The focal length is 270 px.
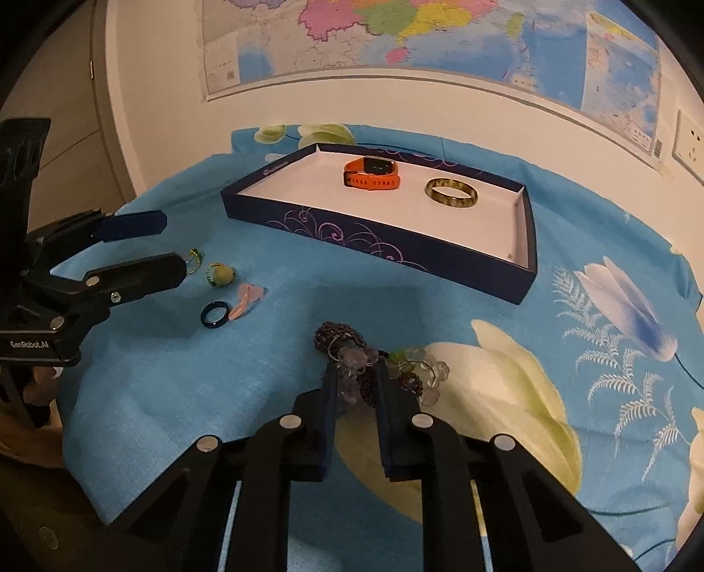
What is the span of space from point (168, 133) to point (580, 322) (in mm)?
1093

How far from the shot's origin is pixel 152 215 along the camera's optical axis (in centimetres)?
14.8

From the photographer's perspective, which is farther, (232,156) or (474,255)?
(232,156)

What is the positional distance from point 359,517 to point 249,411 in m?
0.08

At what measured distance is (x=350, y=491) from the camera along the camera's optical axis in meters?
0.10

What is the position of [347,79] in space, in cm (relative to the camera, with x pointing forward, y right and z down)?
(33.1, -0.9, -37.1)

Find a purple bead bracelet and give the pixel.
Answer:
[352,357]

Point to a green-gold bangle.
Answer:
(452, 192)

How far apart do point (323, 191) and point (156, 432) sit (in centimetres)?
27.9

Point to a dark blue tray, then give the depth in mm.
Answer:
(396, 247), 190 mm

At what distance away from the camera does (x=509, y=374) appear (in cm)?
13.2

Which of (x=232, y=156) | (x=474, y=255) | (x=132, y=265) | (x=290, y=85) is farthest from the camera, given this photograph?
(x=232, y=156)

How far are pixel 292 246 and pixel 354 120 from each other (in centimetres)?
31.5

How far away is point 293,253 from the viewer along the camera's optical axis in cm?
21.3

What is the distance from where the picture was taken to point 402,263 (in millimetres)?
198

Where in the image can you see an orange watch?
[372, 173]

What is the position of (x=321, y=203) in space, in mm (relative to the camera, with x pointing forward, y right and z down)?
(268, -33, -105)

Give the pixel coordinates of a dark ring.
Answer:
(216,315)

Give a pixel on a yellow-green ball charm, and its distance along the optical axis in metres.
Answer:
[220, 274], 0.188 metres

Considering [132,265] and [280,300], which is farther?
[280,300]

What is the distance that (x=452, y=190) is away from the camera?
0.29 m

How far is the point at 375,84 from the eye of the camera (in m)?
0.32

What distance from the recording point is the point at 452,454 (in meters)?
0.06
